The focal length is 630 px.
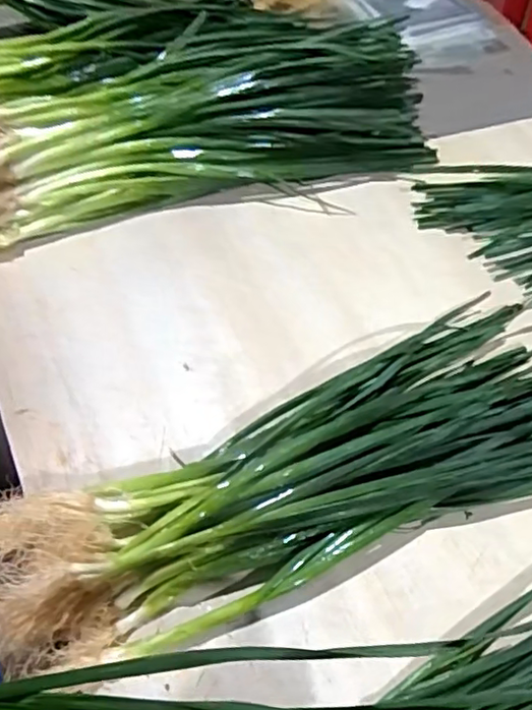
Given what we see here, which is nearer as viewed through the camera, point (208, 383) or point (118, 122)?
point (208, 383)

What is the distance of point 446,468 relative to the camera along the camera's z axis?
2.036 feet

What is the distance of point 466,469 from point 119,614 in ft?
1.206

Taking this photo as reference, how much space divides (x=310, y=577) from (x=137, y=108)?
27.35 inches

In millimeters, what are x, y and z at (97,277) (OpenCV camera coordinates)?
(-216, -90, 868)

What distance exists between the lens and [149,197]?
3.125 ft

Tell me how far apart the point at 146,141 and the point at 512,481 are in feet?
2.187

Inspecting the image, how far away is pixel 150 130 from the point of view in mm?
955

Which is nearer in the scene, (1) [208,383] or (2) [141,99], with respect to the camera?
(1) [208,383]

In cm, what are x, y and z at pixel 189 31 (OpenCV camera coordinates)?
(-11.2, -47.5, 110.4)

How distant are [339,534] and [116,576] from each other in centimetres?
21.1

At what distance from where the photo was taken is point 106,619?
0.540m

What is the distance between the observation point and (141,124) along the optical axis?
0.955m

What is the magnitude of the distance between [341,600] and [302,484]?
118 mm

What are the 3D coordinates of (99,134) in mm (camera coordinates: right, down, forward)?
(-222, -281, 947)

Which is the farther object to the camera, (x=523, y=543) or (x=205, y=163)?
(x=205, y=163)

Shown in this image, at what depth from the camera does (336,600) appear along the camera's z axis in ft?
1.859

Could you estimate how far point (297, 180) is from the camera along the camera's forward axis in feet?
3.221

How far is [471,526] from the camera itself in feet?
2.025

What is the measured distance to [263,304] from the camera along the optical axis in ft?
2.767

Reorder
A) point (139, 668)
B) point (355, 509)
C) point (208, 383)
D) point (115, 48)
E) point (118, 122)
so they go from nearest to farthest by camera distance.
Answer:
point (139, 668) < point (355, 509) < point (208, 383) < point (118, 122) < point (115, 48)

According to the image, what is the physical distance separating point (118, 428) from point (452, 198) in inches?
22.84

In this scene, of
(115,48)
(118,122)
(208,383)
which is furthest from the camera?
(115,48)
